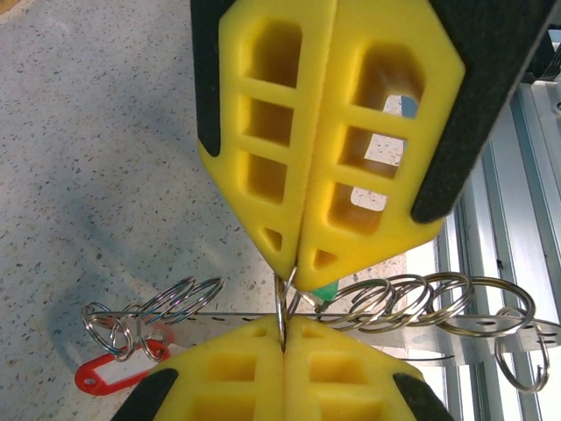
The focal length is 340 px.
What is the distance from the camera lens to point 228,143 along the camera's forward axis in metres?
0.069

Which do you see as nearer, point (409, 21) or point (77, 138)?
point (409, 21)

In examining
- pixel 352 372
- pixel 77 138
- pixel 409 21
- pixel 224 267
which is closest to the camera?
pixel 409 21

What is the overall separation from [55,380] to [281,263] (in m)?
0.173

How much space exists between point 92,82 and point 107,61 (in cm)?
2.5

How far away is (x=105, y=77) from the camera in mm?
284

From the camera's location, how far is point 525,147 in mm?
247

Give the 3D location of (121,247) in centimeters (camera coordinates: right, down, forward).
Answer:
(-10.0, 2.4, 21.3)

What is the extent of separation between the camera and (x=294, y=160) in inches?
2.52

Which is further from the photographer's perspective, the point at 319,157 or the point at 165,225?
the point at 165,225

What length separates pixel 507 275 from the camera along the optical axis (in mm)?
204

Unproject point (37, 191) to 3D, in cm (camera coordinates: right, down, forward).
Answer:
(-16.7, -1.3, 23.2)

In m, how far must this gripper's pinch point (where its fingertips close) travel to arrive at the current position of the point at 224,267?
0.118

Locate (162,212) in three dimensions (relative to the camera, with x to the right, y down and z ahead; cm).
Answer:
(-7.7, 0.2, 22.4)

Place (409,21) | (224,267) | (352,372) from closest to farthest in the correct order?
1. (409,21)
2. (352,372)
3. (224,267)

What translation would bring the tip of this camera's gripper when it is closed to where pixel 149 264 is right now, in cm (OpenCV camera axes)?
(-8.1, -0.1, 11.5)

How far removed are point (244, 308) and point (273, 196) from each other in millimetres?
137

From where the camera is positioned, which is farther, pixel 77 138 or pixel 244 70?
pixel 77 138

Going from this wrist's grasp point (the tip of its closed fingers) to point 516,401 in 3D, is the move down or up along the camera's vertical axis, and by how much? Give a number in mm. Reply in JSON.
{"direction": "down", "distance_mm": 64}

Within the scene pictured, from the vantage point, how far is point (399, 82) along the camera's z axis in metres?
0.061

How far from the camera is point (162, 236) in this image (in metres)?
0.216

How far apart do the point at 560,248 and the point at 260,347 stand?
0.226m

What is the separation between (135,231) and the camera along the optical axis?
218 mm

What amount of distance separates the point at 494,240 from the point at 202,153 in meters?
0.210

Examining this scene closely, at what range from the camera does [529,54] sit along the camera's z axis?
4.3cm

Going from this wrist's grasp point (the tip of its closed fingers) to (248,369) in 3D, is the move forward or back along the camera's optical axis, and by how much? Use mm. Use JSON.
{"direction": "back", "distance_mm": 21}
